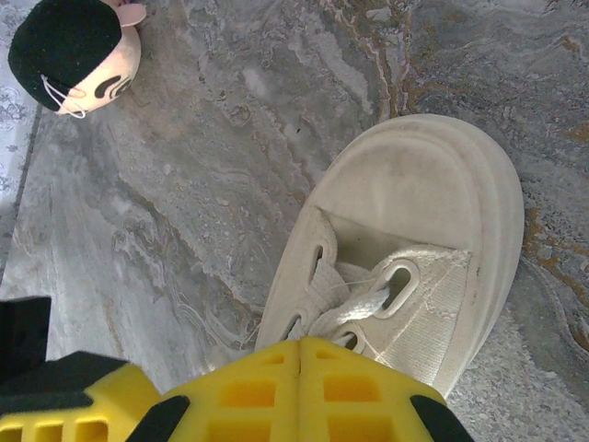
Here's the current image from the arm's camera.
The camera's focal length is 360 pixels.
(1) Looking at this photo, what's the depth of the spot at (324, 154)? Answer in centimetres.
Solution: 21.7
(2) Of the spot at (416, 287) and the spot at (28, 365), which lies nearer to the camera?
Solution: spot at (416, 287)
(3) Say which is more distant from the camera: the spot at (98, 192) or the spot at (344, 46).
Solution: spot at (98, 192)
